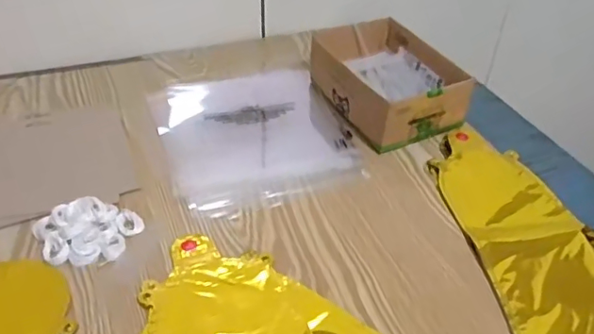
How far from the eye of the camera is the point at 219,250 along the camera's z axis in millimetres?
515

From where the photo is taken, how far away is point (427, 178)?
0.60 m

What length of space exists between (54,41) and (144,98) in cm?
15.5

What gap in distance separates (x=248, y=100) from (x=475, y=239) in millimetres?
323

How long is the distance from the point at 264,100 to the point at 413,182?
22.2 centimetres

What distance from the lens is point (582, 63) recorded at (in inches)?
54.79

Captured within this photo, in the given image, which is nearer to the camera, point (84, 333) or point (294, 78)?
point (84, 333)

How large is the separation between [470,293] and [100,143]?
435 millimetres

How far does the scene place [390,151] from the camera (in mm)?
634

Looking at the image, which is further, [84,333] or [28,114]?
[28,114]

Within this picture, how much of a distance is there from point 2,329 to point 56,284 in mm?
53

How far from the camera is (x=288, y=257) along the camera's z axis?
0.51 meters

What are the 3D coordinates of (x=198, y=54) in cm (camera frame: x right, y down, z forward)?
(-14.8, -16.9, 82.2)

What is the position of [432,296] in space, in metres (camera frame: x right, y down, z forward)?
(0.119, 0.114, 0.483)

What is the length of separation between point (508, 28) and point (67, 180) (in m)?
1.24

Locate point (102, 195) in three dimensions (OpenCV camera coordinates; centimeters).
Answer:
(-20.2, 3.0, 56.8)

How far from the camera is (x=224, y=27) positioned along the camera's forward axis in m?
0.84

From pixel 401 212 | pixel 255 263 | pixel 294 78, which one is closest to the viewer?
pixel 255 263

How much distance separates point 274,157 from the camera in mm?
622

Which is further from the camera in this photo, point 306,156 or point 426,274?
point 306,156

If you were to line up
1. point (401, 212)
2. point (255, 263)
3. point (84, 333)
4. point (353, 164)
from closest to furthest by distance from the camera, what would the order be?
point (84, 333)
point (255, 263)
point (401, 212)
point (353, 164)

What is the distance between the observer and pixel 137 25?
2.571 ft

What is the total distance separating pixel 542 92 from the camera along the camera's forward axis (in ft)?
4.99
